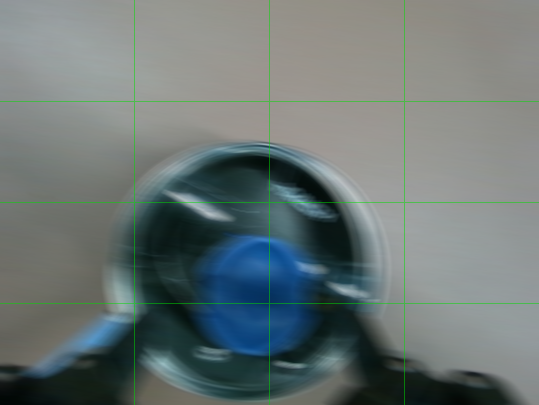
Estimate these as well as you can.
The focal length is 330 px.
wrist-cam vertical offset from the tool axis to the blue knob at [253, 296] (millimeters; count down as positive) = -14
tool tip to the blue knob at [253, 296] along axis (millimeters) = 8
